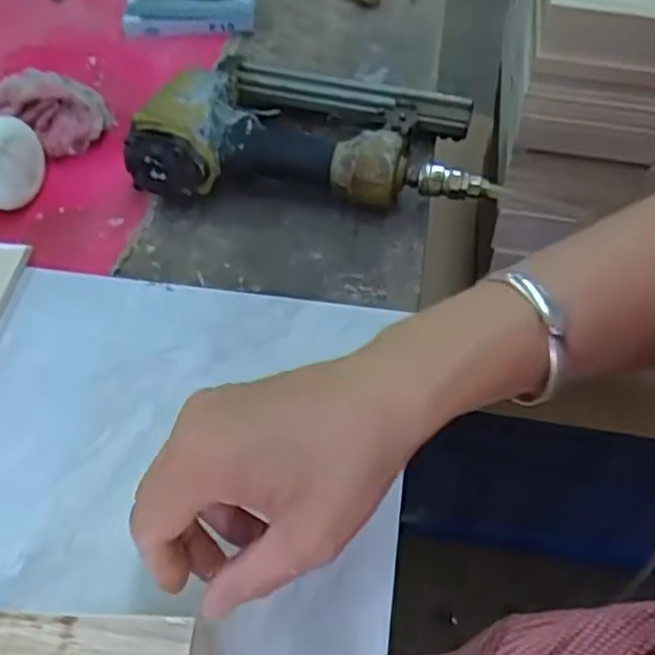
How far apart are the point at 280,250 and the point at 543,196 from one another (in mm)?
222

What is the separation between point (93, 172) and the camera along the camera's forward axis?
557 mm

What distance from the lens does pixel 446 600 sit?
3.305 ft

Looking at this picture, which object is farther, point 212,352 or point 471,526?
point 471,526

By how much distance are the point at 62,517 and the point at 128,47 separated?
46.5 cm

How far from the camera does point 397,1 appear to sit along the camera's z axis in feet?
2.24

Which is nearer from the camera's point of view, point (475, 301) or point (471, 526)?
point (475, 301)

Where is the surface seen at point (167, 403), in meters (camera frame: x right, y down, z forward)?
(-0.094, 0.045, 0.407)

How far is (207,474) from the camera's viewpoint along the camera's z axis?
25.3cm

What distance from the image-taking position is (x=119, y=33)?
2.156 feet

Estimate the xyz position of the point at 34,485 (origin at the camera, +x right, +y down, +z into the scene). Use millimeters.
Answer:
(-157, 85, 371)

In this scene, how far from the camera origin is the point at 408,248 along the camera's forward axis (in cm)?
49.6

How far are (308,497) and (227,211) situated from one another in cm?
30.3

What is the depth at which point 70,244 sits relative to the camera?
50.7 cm

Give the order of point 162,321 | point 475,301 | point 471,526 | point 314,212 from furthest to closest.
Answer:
point 471,526
point 314,212
point 162,321
point 475,301

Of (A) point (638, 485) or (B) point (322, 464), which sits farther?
(A) point (638, 485)

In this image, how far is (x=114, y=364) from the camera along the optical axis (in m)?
0.42

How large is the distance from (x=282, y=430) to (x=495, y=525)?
2.602 ft

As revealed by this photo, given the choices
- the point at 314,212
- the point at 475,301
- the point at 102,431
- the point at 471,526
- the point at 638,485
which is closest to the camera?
the point at 475,301

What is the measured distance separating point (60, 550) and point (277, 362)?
6.19 inches

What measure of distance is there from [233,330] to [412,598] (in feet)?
2.37

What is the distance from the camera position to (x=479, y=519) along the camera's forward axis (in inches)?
38.46

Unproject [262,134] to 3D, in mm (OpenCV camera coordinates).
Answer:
(-48, -142, 508)
